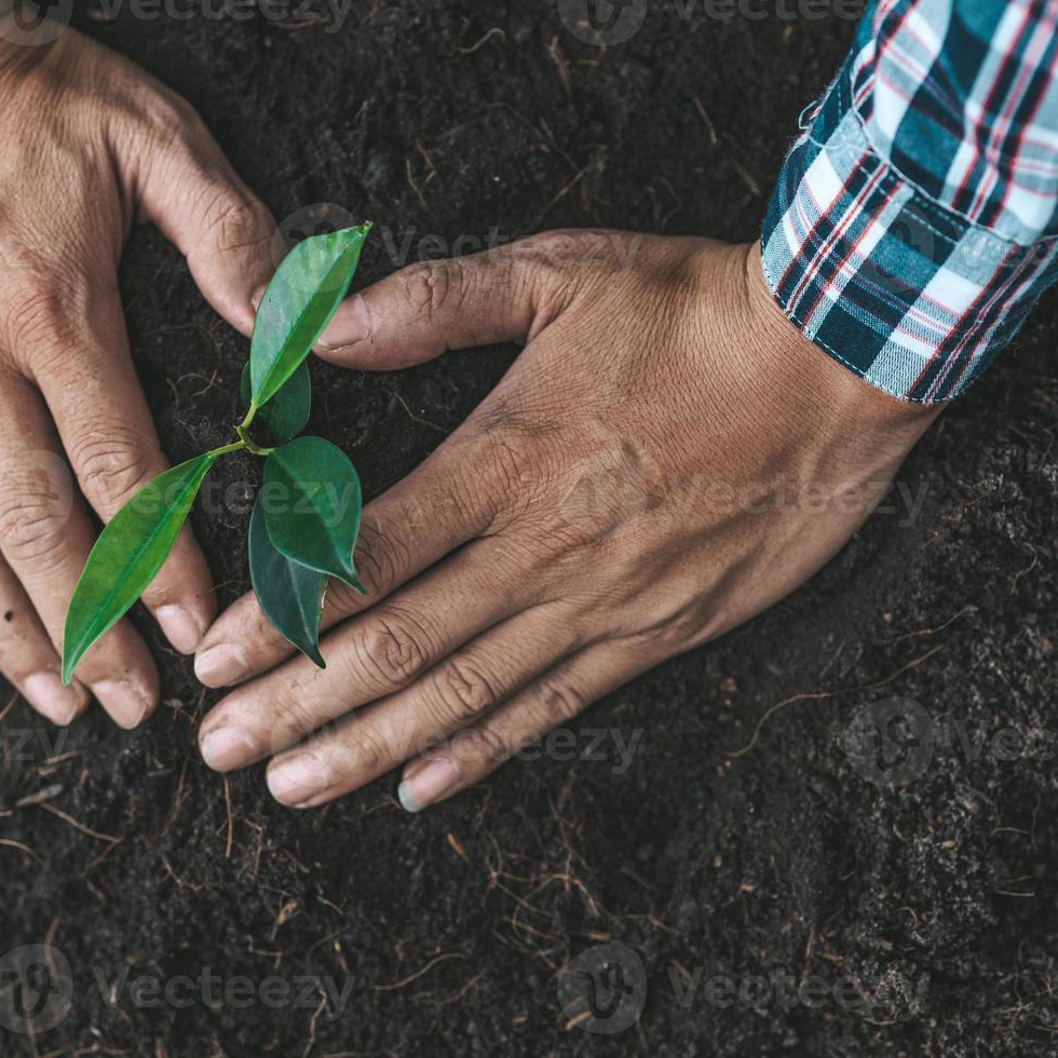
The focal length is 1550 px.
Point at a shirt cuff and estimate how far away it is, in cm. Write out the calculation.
Position in the image: (894, 263)
Edges: (780, 178), (1002, 347)
Size in the image = √((1002 − 780)² + (347 − 178)²) = 279 px
Physical size ≈ 8.0 cm
Distance from the camera = focal length × physical size / size in the image = 1550 × 8.0 / 279 = 44.4 cm
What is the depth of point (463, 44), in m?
0.547
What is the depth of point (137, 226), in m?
0.537
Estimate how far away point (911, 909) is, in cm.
50.8
